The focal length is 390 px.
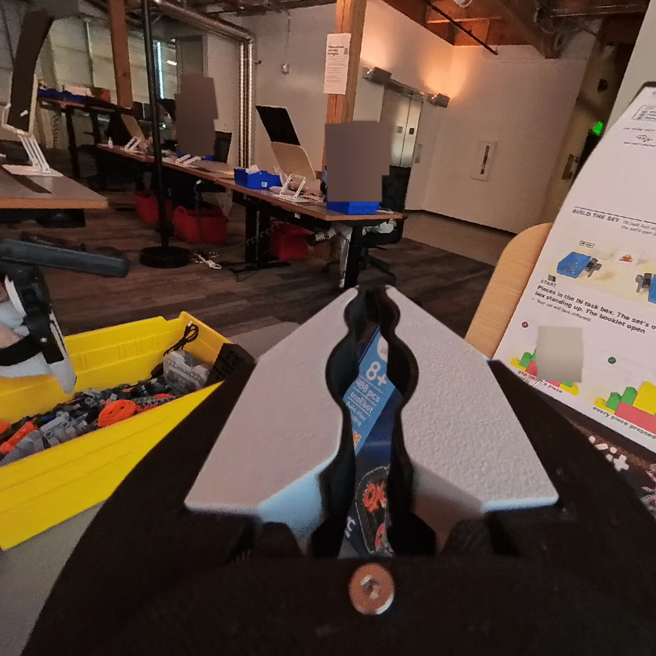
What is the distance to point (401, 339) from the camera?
3.98 inches

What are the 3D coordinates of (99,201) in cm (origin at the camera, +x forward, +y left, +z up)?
(149.9, 79.8, 45.5)

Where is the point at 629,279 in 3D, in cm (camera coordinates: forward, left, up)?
(32.3, -28.3, 4.5)

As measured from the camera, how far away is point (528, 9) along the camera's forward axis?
4.555 meters

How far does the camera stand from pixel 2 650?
1.089 ft

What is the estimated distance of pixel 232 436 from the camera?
80mm

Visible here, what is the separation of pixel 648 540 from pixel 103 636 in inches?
3.05

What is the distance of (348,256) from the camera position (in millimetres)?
2629

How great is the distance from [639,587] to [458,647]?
0.029 meters

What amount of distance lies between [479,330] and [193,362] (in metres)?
0.412

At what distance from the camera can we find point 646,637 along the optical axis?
0.141 feet

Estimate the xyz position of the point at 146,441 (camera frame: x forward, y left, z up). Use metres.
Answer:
(0.454, 0.191, -0.123)

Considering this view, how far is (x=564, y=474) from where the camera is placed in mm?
64

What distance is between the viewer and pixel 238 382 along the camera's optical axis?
3.67 inches

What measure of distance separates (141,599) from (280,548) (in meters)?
0.019

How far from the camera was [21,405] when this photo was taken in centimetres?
54.2
